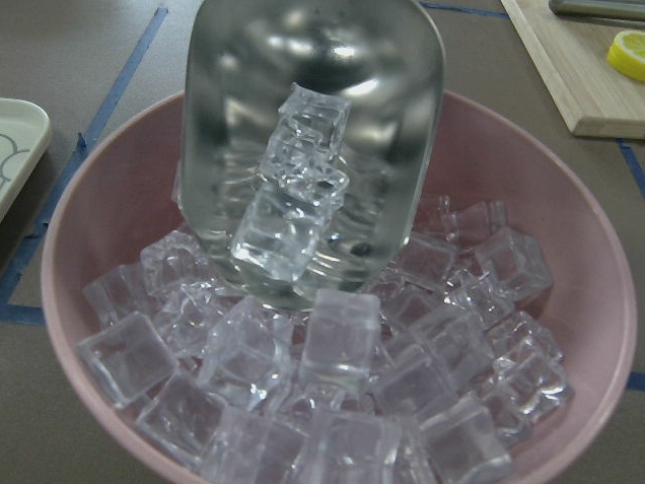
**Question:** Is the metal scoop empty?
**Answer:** No, it holds clear cubes

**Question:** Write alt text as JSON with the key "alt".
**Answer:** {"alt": "A metal scoop lifting clear ice-like cubes above a pink bowl full of them"}

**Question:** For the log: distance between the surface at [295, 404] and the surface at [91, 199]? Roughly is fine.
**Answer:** 11cm.

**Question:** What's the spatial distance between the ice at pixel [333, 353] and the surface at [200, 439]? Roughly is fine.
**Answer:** 5cm.

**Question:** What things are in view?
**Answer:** A pink bowl of clear ice-like cubes, a metal scoop, a wooden board with a yellow lemon slice, part of a white tray, a metal object at the top right and blue tape on a grey surface.

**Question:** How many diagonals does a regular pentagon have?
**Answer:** A regular pentagon has five diagonals.

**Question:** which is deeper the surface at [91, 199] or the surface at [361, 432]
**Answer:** The surface at [91, 199].

